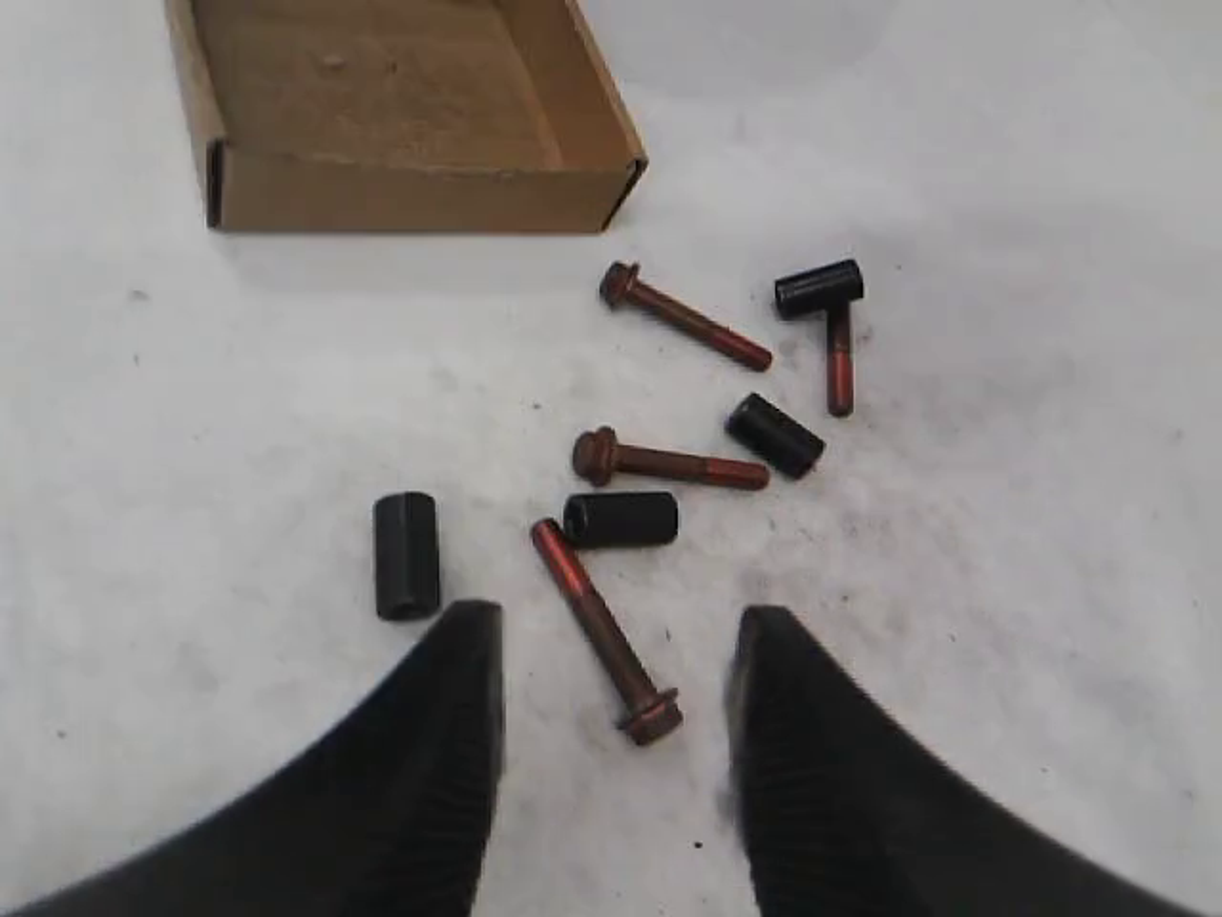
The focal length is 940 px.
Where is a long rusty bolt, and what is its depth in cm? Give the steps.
Pixel: (652, 717)
Opposite edges: (574, 551), (661, 736)
Span in pixels = √((661 - 574)² + (736 - 551)²) = 204 px
Real span ≈ 6.0 cm
Depth = focal length × real span / span in pixels = 940 × 6.0 / 204 = 27.6 cm
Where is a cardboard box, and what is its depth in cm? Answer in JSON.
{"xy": [440, 115], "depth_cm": 38.9}
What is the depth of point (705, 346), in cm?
37.3
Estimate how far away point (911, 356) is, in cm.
41.7
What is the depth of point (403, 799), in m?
0.073
